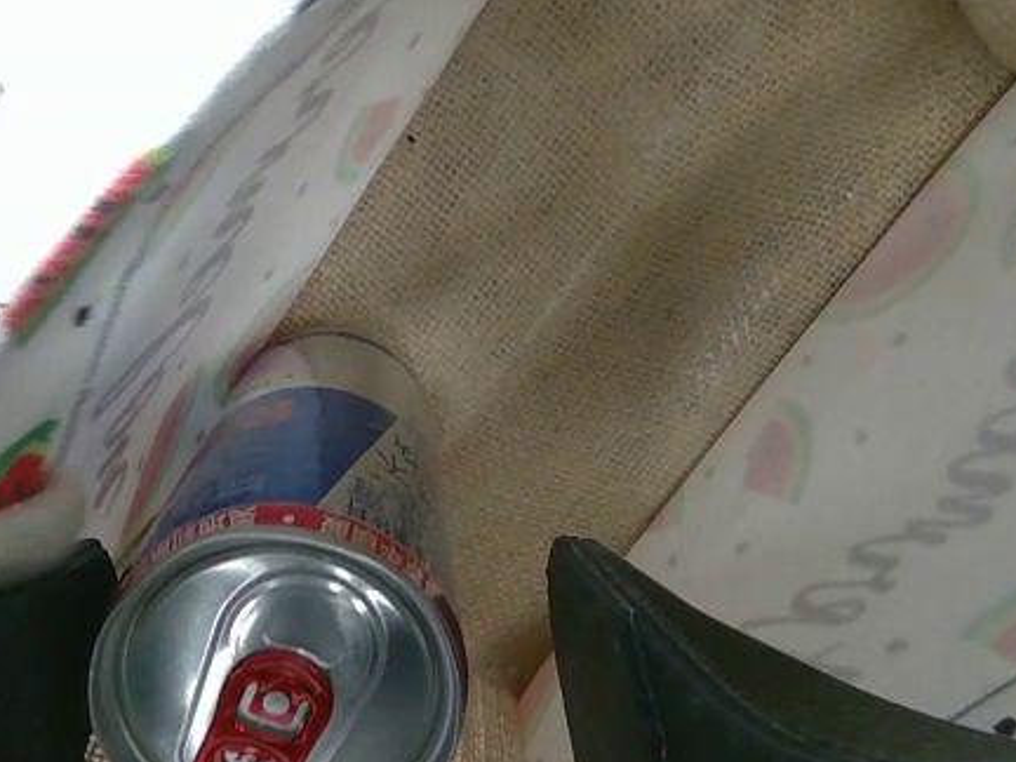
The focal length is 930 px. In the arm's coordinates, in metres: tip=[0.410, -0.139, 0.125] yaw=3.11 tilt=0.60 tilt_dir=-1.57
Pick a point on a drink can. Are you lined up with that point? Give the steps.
Drink can: pixel (281, 664)
Going straight down, the gripper lands at: (330, 557)
Error right in the picture ≈ -0.005 m
Error up in the picture ≈ -0.003 m
Picture right, in the arm's axes = (cos(yaw), sin(yaw)) = (cos(3.11), sin(3.11)) = (-1.000, 0.032)
Picture up, in the arm's axes = (-sin(yaw), cos(yaw)) = (-0.032, -1.000)
Move = error right × picture right + error up × picture up = -0.005 × (-1.000, 0.032) + (-0.003) × (-0.032, -1.000) = (0.005, 0.003) m
Goal = tip + move = (0.410, -0.139) + (0.005, 0.003) = (0.415, -0.136) m
Length of the move = √(0.005² + 0.003²) = 0.006 m
Lined up (within 0.02 m)? 0.006 < 0.02, so yes
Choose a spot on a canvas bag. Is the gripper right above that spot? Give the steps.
Canvas bag: pixel (720, 67)
Going straight down, the gripper lands at: (330, 557)
Error right in the picture ≈ 0.089 m
Error up in the picture ≈ 0.085 m
Picture right, in the arm's axes = (cos(yaw), sin(yaw)) = (cos(3.11), sin(3.11)) = (-1.000, 0.032)
Picture up, in the arm's axes = (-sin(yaw), cos(yaw)) = (-0.032, -1.000)
Move = error right × picture right + error up × picture up = 0.089 × (-1.000, 0.032) + 0.085 × (-0.032, -1.000) = (-0.092, -0.082) m
Goal = tip + move = (0.410, -0.139) + (-0.092, -0.082) = (0.318, -0.221) m
Length of the move = √((-0.092)² + (-0.082)²) = 0.123 m
Lined up (within 0.02 m)? 0.123 ≥ 0.02, so no
